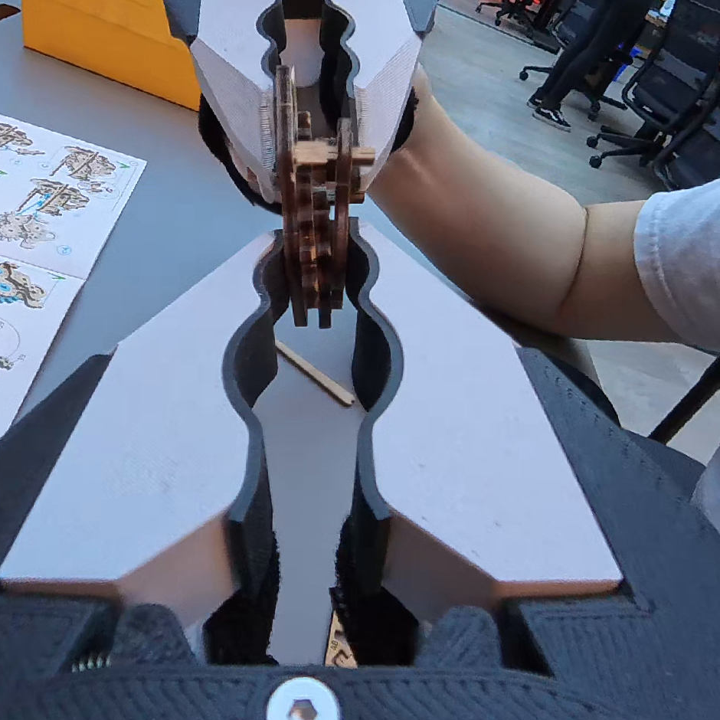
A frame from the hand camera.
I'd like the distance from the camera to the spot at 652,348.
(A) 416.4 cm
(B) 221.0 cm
B
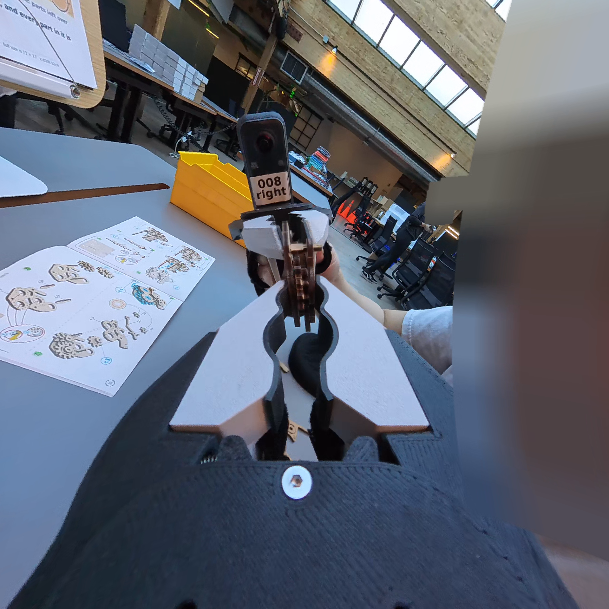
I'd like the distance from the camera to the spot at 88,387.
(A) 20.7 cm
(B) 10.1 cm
A
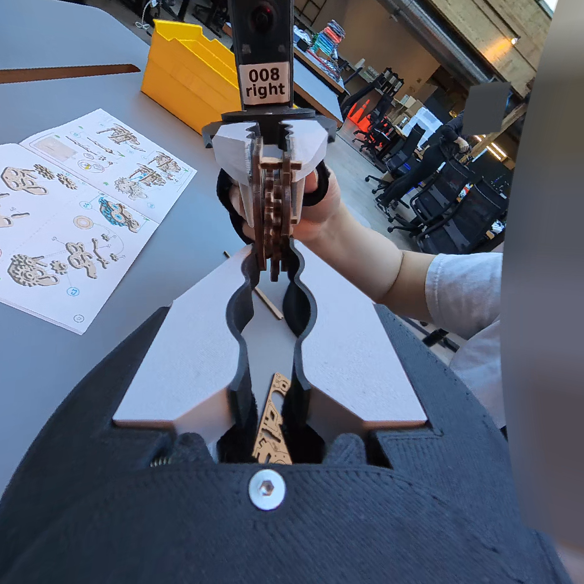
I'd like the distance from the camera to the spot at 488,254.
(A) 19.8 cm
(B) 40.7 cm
B
